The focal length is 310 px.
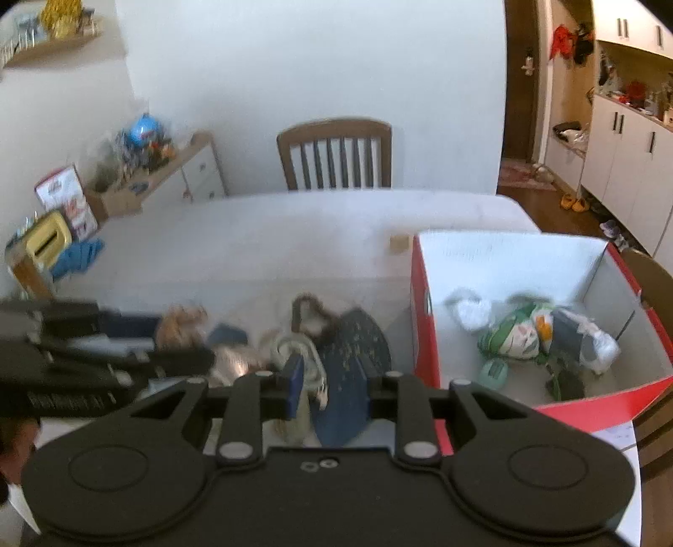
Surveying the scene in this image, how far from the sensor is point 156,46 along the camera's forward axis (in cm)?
90.7

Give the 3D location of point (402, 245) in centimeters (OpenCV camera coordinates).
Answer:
(11.6, -6.7, 49.6)

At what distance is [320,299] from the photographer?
1.428 feet

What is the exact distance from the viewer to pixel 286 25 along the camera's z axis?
0.893m

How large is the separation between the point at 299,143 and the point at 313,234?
0.774m

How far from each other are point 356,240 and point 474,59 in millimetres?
1065

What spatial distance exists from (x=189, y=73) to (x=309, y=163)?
705 millimetres

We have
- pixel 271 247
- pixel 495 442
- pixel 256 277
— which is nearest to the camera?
pixel 495 442

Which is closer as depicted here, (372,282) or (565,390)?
(565,390)

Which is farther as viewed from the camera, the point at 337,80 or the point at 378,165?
the point at 378,165

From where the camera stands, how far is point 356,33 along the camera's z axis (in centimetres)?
90.9

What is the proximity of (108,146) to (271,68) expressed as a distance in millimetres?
722

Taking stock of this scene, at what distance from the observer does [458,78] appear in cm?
98.6

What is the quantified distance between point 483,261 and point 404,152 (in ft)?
3.497

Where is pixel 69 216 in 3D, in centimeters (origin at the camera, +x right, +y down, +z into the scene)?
(-76.0, -20.5, 65.3)

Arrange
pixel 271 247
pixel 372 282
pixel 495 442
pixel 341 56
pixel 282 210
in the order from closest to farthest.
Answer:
pixel 495 442, pixel 372 282, pixel 271 247, pixel 282 210, pixel 341 56

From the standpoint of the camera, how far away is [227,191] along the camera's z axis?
1420 millimetres

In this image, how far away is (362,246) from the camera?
0.515 meters

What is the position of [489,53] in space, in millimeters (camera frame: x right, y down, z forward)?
(643, -948, 877)

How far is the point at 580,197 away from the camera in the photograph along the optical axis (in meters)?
1.906

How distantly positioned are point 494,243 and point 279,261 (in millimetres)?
332

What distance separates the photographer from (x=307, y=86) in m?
1.076
